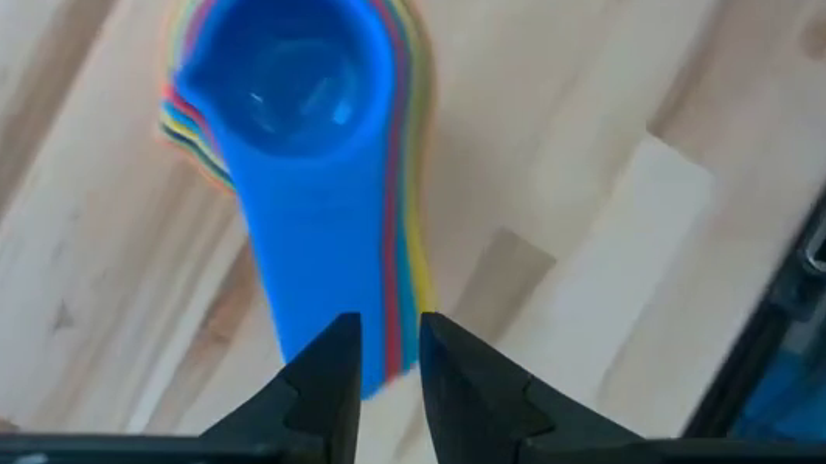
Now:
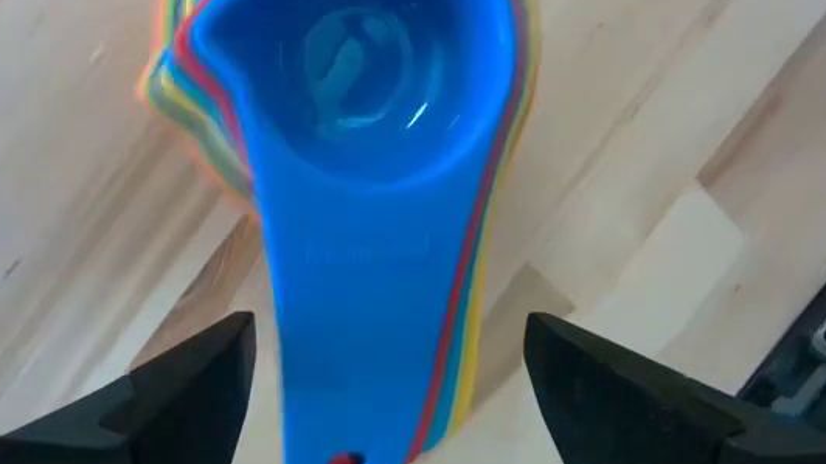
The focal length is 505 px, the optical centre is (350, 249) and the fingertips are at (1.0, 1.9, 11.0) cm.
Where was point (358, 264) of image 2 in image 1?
[310, 219]
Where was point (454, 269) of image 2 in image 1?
[382, 214]
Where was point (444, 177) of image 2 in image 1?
[357, 149]
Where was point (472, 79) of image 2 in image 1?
[367, 80]
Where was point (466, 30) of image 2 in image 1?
[358, 43]
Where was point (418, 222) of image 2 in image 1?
[346, 183]
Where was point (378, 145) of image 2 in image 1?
[313, 137]
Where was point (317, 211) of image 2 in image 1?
[273, 185]
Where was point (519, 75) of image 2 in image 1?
[403, 67]
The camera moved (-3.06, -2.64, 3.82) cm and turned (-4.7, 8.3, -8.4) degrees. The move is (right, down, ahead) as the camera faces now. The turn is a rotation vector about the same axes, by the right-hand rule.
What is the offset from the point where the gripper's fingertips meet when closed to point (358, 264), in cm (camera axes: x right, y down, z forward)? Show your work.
Same point in image 1: (310, 219)
Lens distortion: small
With the camera's turn undone = (310, 219) rotated by (4.7, -8.3, 8.4) degrees = (243, 165)
Parallax in x = 243 - 358 = -115 px
Pixels from centre = 243 - 350 = -107 px
Depth = (focal length * move right - pixels from centre * move ahead) / parallax = (505 * (-3.06) - (-107) * 3.82) / (-115) = (-1545.3 - (-408.74)) / (-115) = -1136.56 / (-115) = 9.9 cm
Right of the camera = (x - centre x) * depth / focal length = (358 - 350) * 9.9 / 505 = 0.2 cm
Down from the camera = (y - centre y) * depth / focal length = (264 - 249) * 9.9 / 505 = 0.3 cm
From the fingertips = (right, down, depth) - fingertips = (0.2, 0.3, 9.9) - (1.0, 1.9, 11.0) = (-0.8, -1.6, -1.1) cm
Between the fingers? no
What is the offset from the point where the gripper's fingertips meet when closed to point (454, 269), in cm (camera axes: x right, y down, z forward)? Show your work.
Same point in image 1: (382, 214)
Lens distortion: small
With the camera's turn undone = (382, 214) rotated by (4.7, -8.3, 8.4) degrees = (317, 172)
Parallax in x = 317 - 454 = -137 px
Pixels from centre = 317 - 350 = -33 px
Depth = (focal length * move right - pixels from centre * move ahead) / parallax = (505 * (-3.06) - (-33) * 3.82) / (-137) = (-1545.3 - (-126.06)) / (-137) = -1419.24 / (-137) = 10.4 cm
Right of the camera = (x - centre x) * depth / focal length = (454 - 350) * 10.4 / 505 = 2.1 cm
Down from the camera = (y - centre y) * depth / focal length = (269 - 249) * 10.4 / 505 = 0.4 cm
From the fingertips = (right, down, depth) - fingertips = (2.1, 0.4, 10.4) - (1.0, 1.9, 11.0) = (1.1, -1.5, -0.6) cm
Between the fingers? maybe
